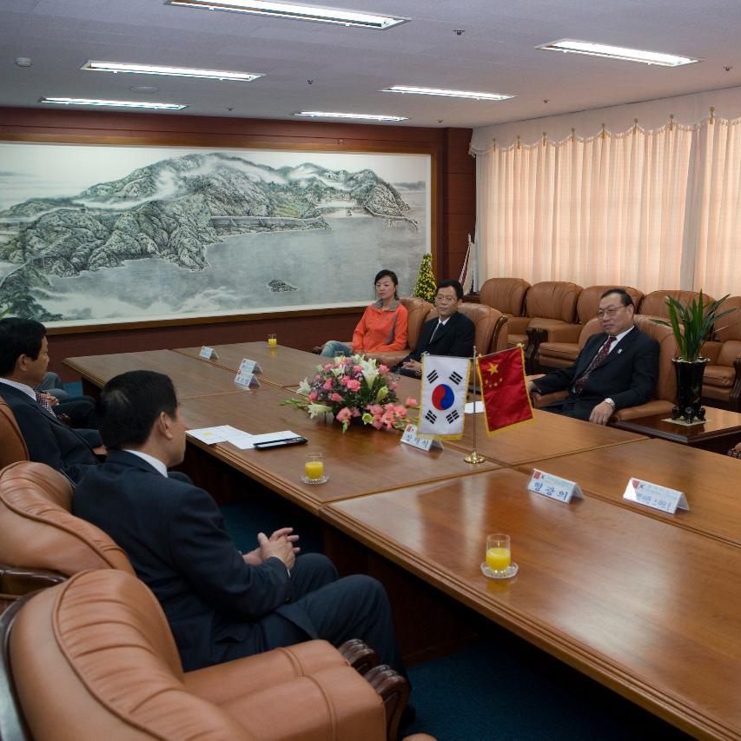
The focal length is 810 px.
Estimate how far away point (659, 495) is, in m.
2.492
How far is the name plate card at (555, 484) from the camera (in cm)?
260.7
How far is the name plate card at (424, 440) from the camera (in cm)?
327.7
